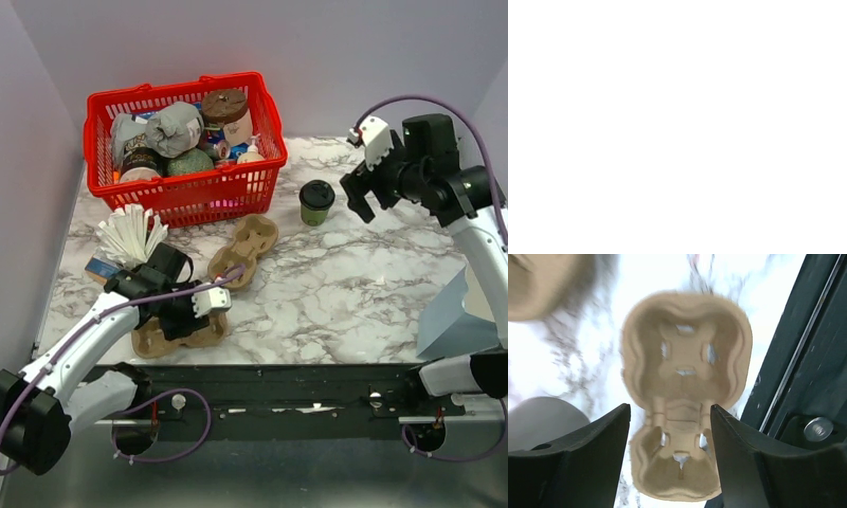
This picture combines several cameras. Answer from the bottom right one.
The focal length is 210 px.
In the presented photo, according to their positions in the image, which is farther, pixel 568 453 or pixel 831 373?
pixel 831 373

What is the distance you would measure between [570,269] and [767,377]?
0.674 ft

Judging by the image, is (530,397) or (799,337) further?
(530,397)

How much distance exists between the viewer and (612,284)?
0.627ft

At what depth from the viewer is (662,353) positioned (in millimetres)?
211

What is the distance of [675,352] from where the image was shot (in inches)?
8.32

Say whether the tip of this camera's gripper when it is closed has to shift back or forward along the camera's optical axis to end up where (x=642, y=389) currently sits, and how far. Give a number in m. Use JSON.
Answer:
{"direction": "forward", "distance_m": 0.036}

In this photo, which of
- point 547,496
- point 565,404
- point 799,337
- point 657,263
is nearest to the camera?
point 547,496

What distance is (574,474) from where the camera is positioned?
0.235ft

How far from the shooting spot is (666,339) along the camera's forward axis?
0.206 meters

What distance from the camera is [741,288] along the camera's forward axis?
0.187 m

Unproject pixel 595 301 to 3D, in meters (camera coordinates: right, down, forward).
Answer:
(-0.080, -0.079, 0.197)

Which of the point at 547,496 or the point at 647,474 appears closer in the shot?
the point at 547,496

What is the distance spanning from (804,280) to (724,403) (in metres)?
0.133

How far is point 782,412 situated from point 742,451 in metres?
0.184

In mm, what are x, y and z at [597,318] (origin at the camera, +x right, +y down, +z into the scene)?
(-80, -64, 203)

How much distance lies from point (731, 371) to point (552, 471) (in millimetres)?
144

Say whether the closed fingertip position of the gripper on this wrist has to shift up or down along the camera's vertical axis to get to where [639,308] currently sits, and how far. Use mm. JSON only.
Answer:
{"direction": "up", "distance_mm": 75}

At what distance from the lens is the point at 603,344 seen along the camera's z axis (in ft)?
0.697

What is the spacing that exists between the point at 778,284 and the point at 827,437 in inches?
7.14

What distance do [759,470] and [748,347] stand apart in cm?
11.7

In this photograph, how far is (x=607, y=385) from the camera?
23.0cm

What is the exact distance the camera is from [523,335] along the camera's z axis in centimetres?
21.3

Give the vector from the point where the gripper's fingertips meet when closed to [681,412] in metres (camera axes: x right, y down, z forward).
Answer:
(0.009, 0.008, 0.039)

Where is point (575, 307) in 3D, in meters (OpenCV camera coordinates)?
(-0.101, -0.074, 0.200)

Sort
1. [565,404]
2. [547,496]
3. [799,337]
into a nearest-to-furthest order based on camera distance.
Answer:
[547,496] < [799,337] < [565,404]

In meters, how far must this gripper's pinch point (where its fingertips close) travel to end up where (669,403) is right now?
0.040
